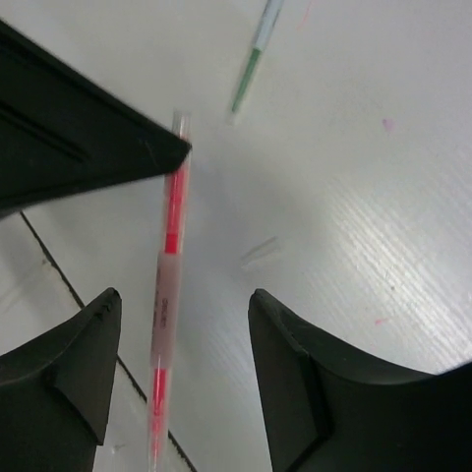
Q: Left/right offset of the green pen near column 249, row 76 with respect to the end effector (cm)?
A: Right 4.6 cm
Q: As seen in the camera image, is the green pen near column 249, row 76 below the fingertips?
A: No
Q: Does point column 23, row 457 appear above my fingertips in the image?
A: No
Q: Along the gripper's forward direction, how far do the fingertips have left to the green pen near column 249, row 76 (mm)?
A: Around 187 mm
